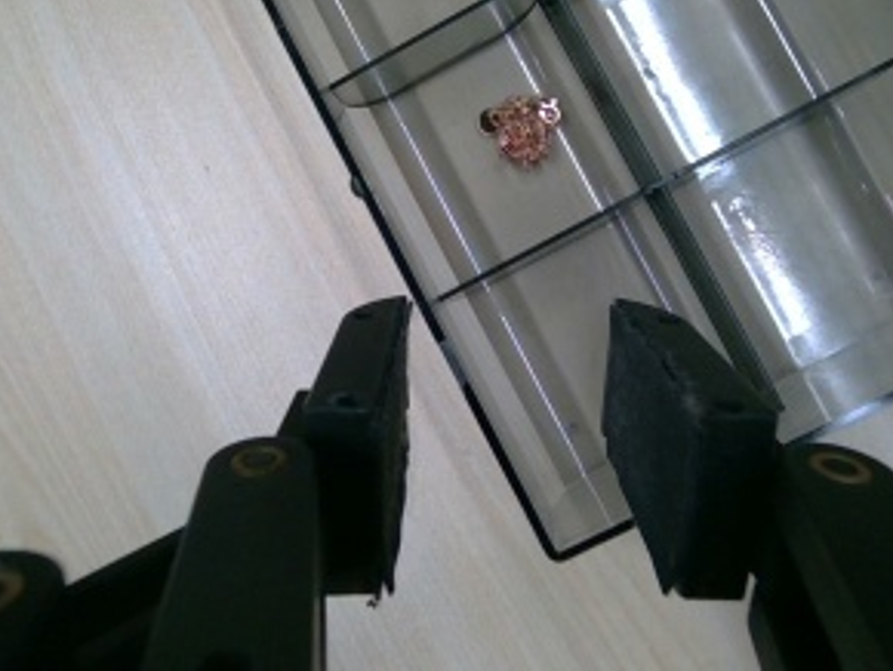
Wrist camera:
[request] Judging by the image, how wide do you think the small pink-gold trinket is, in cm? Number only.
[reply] 1.9
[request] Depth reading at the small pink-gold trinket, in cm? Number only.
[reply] 18.2
